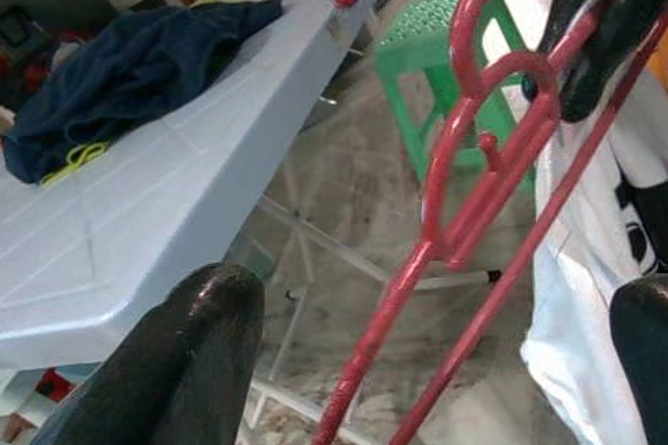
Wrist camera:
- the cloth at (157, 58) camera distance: 24.2 in
